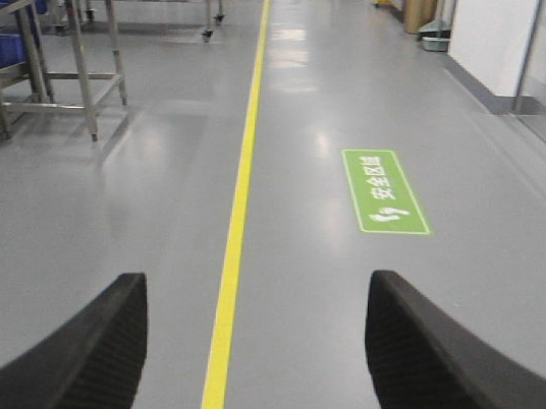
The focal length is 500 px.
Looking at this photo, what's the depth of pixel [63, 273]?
About 1739 mm
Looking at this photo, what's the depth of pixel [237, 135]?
About 2796 mm
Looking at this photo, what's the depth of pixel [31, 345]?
About 1459 mm
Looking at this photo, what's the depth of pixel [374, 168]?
About 2498 mm
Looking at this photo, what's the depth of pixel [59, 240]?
About 1901 mm
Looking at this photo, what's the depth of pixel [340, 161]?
About 2554 mm
